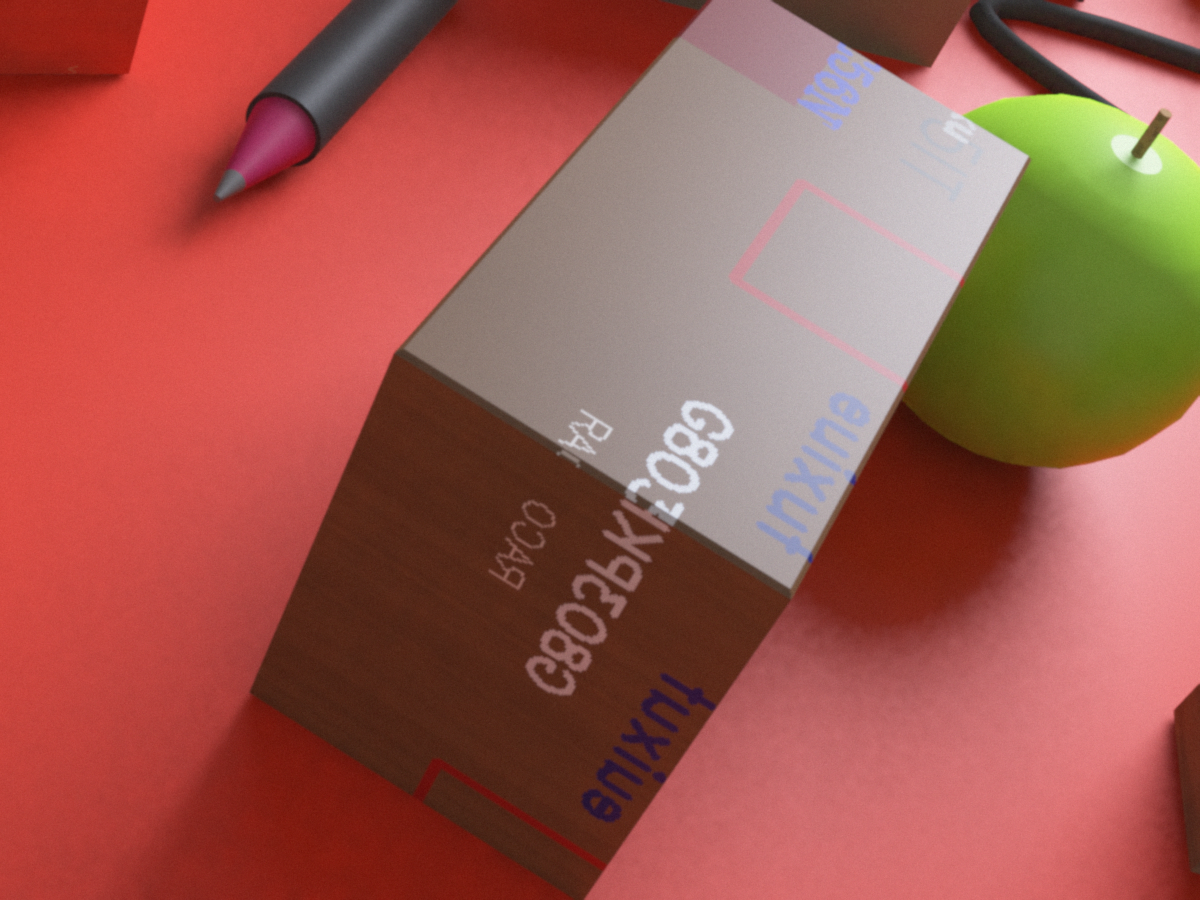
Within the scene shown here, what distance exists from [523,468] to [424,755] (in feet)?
0.201

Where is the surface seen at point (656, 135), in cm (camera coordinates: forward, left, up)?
(32.6, -0.9, 4.7)

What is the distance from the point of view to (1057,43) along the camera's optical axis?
1.802 feet

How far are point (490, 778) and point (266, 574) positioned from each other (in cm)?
5.5

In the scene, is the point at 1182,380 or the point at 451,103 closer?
the point at 1182,380

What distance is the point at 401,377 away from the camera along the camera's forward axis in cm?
27.8

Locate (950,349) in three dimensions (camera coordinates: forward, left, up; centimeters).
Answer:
(39.3, -6.4, 1.8)

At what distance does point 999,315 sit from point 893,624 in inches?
2.30

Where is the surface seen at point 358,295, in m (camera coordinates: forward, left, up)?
(0.395, 0.044, 0.028)

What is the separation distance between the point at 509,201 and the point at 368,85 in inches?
1.40

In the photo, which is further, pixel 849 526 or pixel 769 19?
pixel 849 526

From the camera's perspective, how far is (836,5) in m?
0.502

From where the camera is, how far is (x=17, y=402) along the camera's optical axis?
13.77 inches

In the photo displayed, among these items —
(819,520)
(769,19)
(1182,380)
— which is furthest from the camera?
(1182,380)

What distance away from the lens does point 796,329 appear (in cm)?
30.7

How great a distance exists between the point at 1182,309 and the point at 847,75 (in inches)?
3.13

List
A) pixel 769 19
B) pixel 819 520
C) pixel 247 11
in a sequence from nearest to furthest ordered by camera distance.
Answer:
pixel 819 520 → pixel 769 19 → pixel 247 11

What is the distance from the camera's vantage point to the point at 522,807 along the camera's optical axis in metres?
0.317

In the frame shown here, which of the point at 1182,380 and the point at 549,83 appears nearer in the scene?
the point at 1182,380

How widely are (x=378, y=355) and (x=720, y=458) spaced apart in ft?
0.388

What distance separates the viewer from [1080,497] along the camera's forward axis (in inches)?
17.01

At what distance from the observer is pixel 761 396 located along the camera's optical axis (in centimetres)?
29.5

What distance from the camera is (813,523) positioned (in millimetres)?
282
